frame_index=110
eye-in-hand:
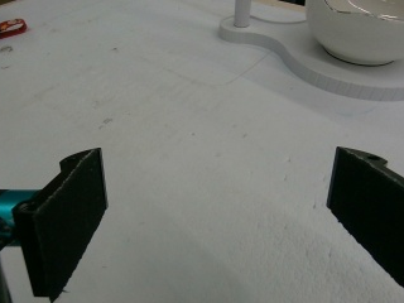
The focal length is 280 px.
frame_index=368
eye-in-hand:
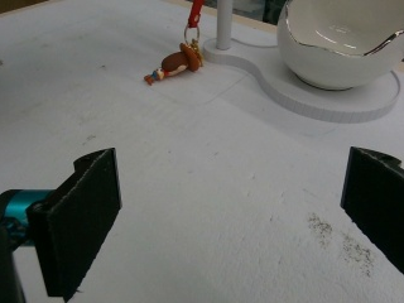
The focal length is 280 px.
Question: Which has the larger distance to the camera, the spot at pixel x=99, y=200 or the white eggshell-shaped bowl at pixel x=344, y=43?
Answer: the white eggshell-shaped bowl at pixel x=344, y=43

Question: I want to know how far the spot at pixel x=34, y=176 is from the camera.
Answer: 23.9cm

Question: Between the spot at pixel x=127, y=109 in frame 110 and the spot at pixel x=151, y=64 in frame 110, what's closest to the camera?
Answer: the spot at pixel x=127, y=109 in frame 110

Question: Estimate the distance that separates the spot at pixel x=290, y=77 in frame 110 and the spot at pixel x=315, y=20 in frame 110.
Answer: 5.7cm

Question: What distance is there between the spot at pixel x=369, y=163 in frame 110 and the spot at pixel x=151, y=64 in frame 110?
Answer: 28.0cm

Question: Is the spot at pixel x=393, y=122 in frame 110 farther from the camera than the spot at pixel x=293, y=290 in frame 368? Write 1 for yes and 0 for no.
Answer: 1

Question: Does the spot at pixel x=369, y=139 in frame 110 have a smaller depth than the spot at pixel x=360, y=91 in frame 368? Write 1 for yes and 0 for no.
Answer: 1

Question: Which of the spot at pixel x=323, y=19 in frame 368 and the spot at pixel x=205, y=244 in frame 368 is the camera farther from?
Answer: the spot at pixel x=323, y=19 in frame 368

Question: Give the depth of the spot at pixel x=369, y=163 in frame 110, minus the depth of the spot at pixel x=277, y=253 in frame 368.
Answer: -10.4cm

